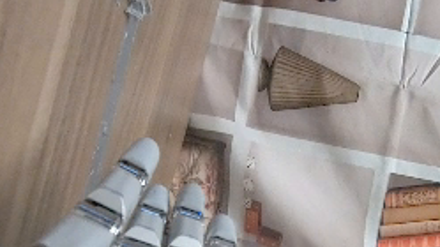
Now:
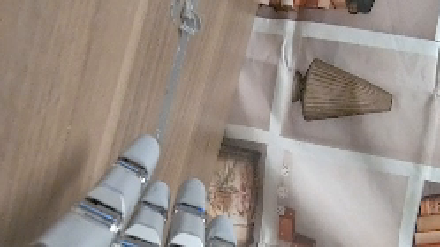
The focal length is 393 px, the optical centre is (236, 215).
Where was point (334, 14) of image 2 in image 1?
[301, 1]
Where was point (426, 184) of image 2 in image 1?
[392, 176]
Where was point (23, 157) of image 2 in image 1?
out of view
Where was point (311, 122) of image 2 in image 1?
[278, 112]
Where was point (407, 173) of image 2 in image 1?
[373, 166]
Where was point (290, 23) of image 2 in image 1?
[257, 9]
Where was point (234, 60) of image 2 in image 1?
[197, 46]
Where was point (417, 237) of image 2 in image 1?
[383, 229]
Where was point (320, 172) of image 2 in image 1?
[286, 163]
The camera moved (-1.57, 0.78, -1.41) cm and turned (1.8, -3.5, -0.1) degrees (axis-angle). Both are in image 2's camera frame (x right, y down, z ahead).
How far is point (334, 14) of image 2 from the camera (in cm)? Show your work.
Match in image 1: (301, 1)
Lens distortion: small, but non-square pixels can throw off triangulation
Depth by eye ≈ 53.8 cm
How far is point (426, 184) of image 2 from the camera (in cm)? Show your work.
Match in image 1: (392, 176)
Lens distortion: small
Without the rotation = (392, 176) rotated by (-1.8, 3.5, 0.1) degrees = (420, 188)
Disparity in x = 420 - 426 = -6 px, too small to triangulate
Depth by eye ≈ 54.0 cm
